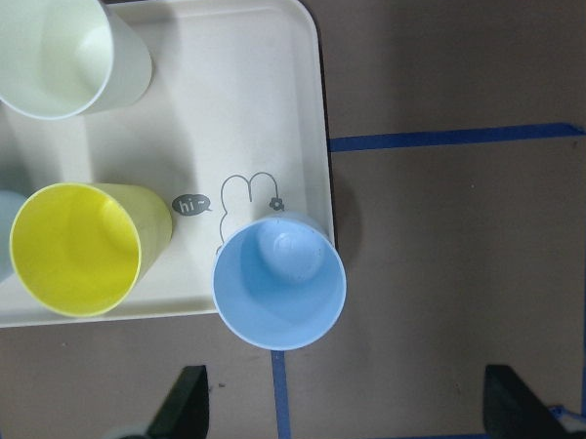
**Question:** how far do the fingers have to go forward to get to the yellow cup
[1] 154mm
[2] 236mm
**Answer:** [1] 154mm

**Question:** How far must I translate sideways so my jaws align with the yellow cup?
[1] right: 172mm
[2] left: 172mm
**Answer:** [2] left: 172mm

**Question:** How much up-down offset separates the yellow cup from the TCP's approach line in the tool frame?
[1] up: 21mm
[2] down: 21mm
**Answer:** [1] up: 21mm

